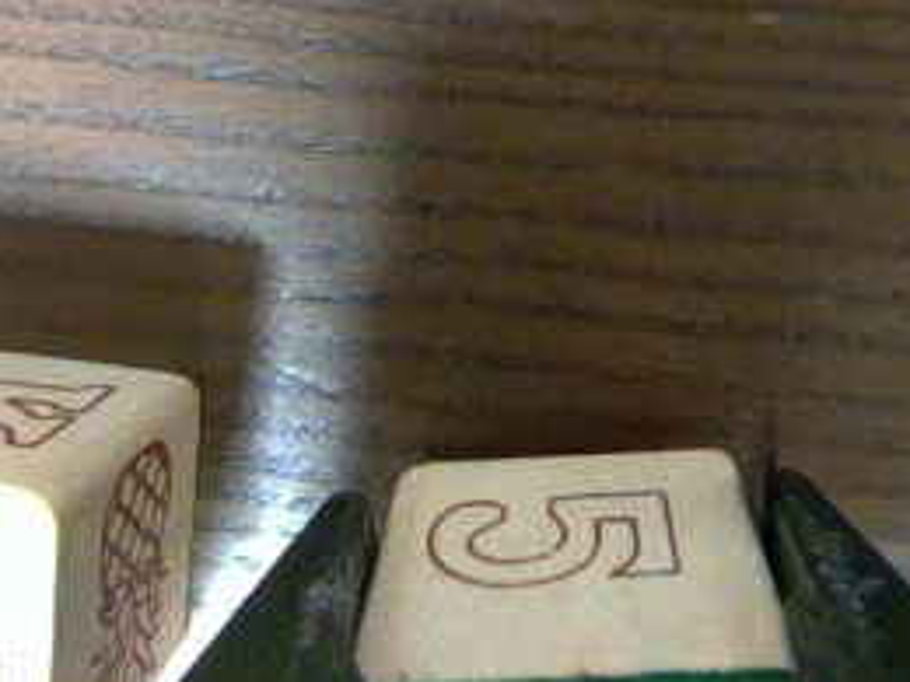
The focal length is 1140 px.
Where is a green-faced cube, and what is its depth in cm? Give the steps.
Location: (575, 645)
Edges: (365, 629), (782, 629)
Apparent size = 782 - 365 = 417 px
Real size ≈ 2.8 cm
Distance = focal length · real size / apparent size = 1140 · 2.8 / 417 = 7.7 cm
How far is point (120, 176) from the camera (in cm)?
10.7
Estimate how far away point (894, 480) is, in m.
0.106
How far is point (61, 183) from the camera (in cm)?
10.7
